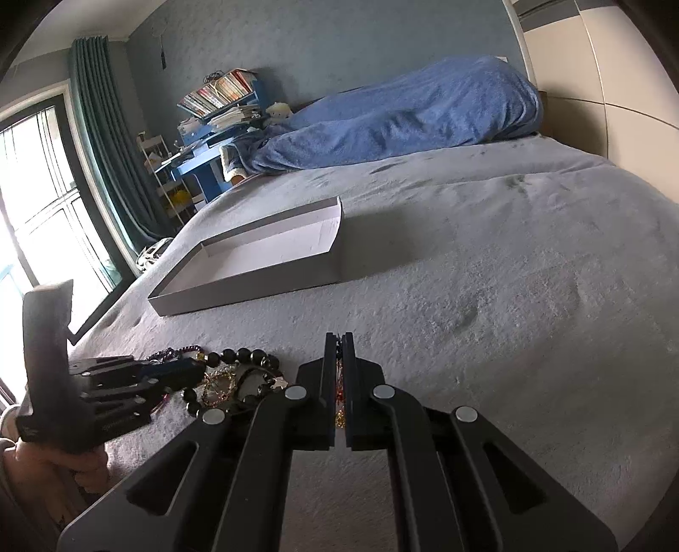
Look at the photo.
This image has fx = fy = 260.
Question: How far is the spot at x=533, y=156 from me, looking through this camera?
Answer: approximately 47.7 cm

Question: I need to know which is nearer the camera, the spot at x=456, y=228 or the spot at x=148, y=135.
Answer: the spot at x=456, y=228

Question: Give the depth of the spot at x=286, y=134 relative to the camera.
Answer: approximately 104.5 cm

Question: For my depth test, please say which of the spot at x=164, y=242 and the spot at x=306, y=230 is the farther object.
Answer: the spot at x=164, y=242

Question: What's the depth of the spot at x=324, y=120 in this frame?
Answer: approximately 108.8 cm

